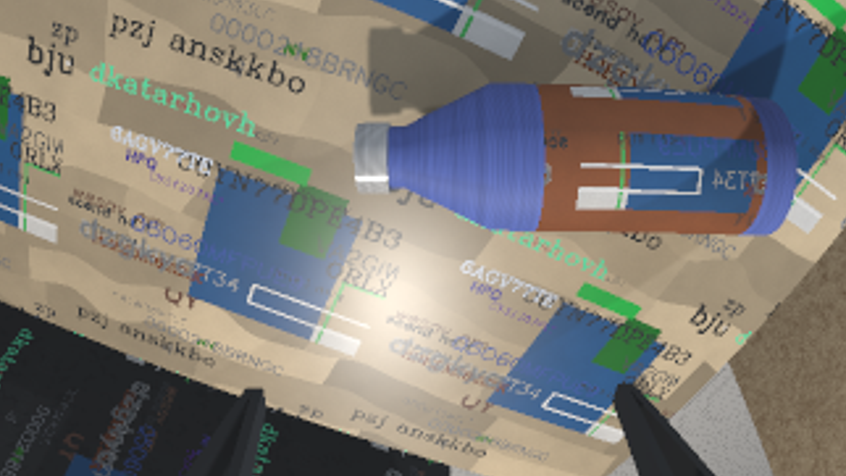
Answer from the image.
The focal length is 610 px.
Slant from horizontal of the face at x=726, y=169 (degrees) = 21
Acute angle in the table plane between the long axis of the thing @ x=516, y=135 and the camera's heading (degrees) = 85
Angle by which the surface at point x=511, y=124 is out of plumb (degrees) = 41
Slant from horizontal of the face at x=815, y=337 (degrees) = 90
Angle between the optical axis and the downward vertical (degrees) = 33
